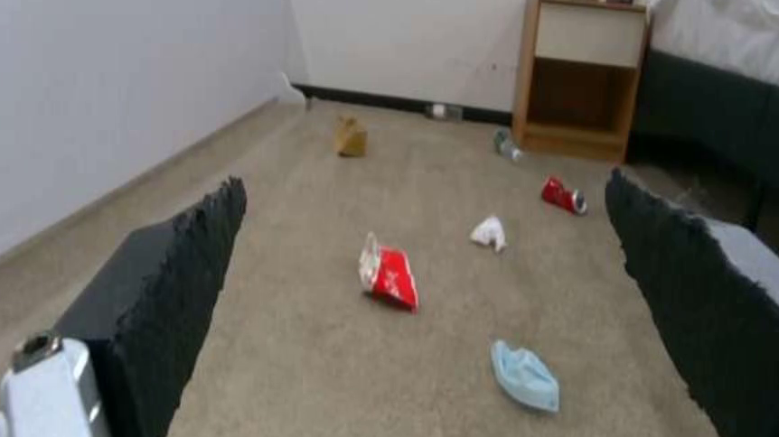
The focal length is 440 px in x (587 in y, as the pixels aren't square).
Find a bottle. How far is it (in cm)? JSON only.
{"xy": [505, 146], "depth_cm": 160.3}
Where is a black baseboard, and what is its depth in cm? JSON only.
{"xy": [475, 115], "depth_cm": 200.5}
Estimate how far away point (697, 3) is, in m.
1.25
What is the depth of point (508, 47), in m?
1.92
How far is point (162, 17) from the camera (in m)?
1.18
